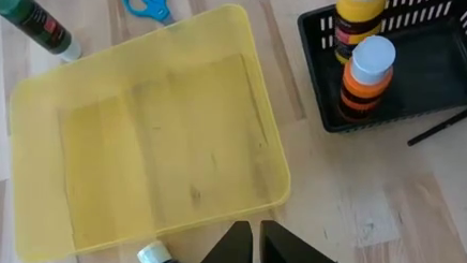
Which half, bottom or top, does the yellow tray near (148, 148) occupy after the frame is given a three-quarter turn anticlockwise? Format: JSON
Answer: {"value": "top"}
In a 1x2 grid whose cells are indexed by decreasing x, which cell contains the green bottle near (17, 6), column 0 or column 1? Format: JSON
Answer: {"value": "column 1"}
